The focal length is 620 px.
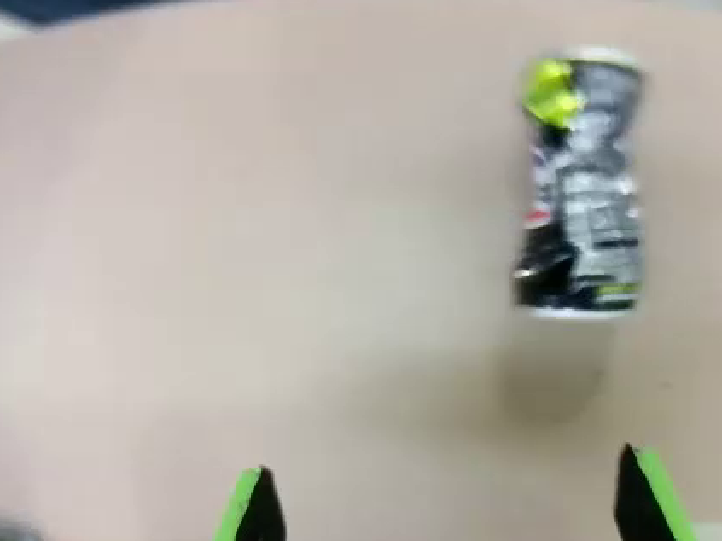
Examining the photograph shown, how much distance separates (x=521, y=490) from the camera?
0.908 feet

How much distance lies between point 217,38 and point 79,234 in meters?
0.13

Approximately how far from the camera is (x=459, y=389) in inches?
11.17

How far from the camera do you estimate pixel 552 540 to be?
0.27m

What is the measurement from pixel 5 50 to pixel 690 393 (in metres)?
0.41

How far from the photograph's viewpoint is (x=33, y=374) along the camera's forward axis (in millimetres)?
330

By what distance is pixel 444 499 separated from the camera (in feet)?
0.94

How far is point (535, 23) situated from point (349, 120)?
0.10 metres

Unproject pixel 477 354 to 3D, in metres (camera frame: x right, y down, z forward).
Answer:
(0.053, 0.038, 0.281)

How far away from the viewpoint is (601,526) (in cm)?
26.4

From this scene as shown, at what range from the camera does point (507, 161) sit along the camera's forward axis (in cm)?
27.2

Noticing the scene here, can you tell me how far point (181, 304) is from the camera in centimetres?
30.6

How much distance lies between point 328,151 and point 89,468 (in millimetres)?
222

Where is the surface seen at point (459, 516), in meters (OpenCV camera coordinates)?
(0.047, 0.119, 0.284)

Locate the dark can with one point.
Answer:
(581,190)
